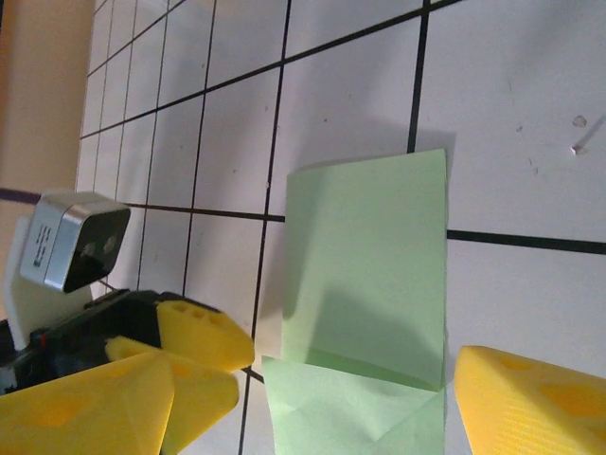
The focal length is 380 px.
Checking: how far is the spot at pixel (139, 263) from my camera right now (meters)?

About 0.386m

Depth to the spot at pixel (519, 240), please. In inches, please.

About 5.3in

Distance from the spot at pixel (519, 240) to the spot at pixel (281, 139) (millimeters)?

About 149mm

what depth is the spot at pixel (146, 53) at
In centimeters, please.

About 41.9cm

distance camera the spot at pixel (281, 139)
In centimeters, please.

About 23.4cm

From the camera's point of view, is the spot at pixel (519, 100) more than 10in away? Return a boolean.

False

